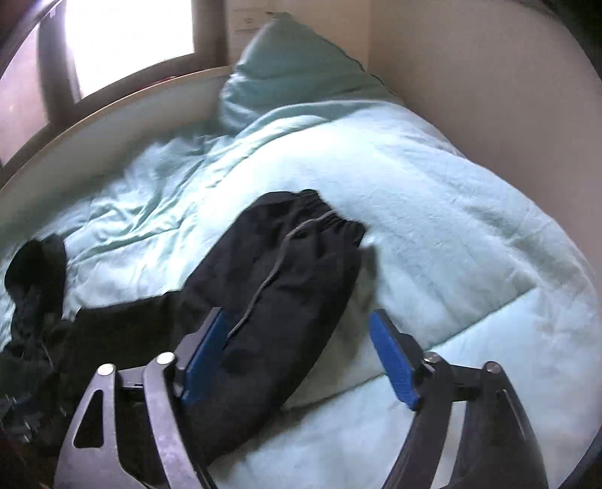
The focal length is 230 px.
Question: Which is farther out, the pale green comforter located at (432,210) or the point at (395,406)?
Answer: The pale green comforter located at (432,210).

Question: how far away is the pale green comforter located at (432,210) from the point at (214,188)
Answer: 280 mm.

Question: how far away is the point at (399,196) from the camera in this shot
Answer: 153 mm.

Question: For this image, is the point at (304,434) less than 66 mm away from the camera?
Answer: No.

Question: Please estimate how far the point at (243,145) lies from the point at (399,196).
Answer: 264 mm.

